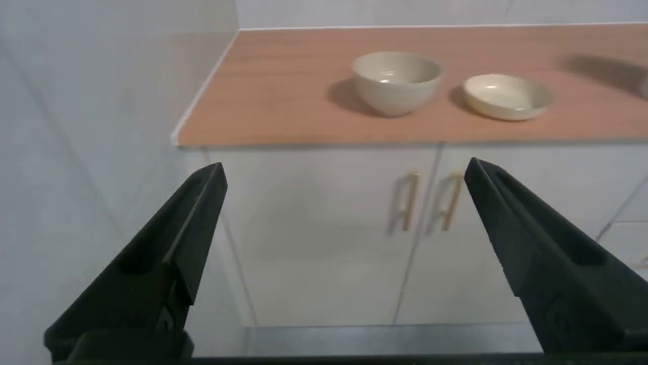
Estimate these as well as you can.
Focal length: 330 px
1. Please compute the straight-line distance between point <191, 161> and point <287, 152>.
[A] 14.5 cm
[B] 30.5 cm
A
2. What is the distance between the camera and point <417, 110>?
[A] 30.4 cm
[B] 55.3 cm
B
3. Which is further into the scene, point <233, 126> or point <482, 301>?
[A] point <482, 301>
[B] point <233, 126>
A
